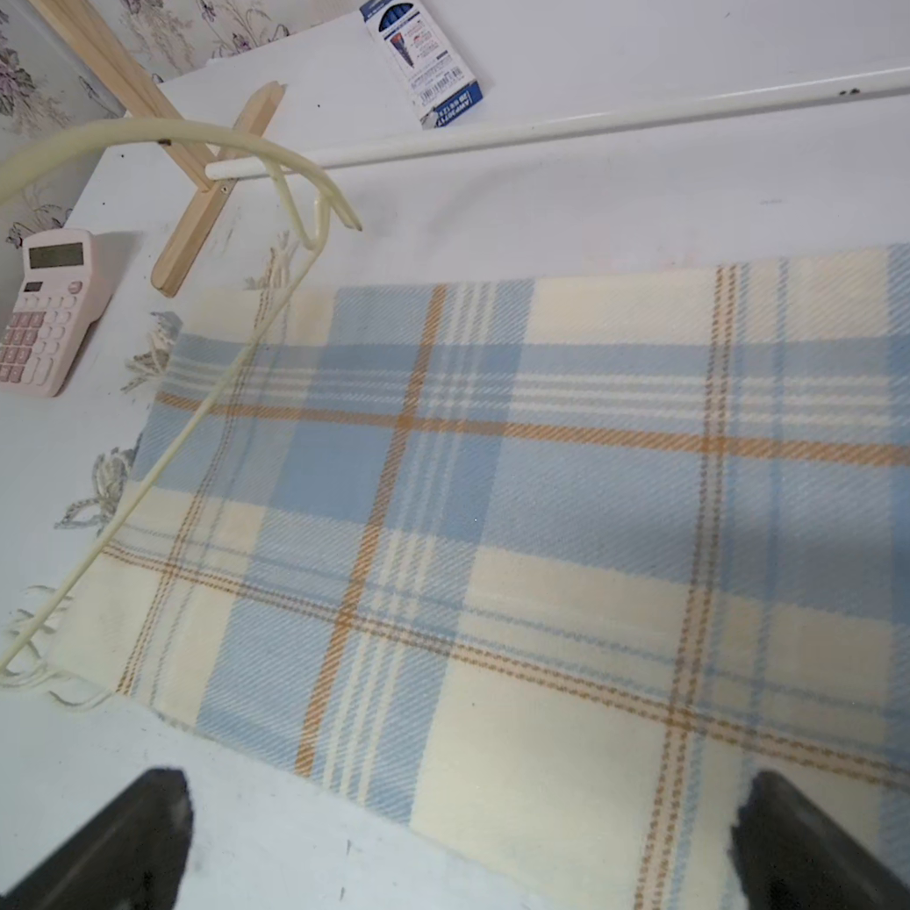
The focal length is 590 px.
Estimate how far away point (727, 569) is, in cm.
22.4
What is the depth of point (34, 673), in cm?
38.9
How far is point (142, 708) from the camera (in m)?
0.338
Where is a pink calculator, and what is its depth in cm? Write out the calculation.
Location: (64, 299)
Edges: (31, 395), (77, 229)
Span in pixels = √((77 - 31)² + (395 - 229)²) = 172 px
Real span ≈ 14.6 cm
Distance from the camera = focal length · real span / span in pixels = 590 · 14.6 / 172 = 50.1 cm
